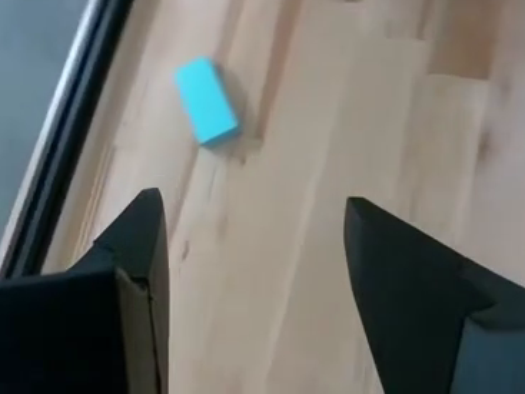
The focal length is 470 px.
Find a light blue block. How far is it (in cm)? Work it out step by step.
Position in the image: (206, 102)
Edge pixels: (185, 110), (225, 94)
Apparent span = √((225 − 185)² + (110 − 94)²) = 43 px
Actual span ≈ 3.0 cm
Distance = focal length × actual span / apparent span = 470 × 3.0 / 43 = 32.8 cm
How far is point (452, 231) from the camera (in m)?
0.269
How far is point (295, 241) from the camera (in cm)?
29.3
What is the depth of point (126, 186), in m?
0.337
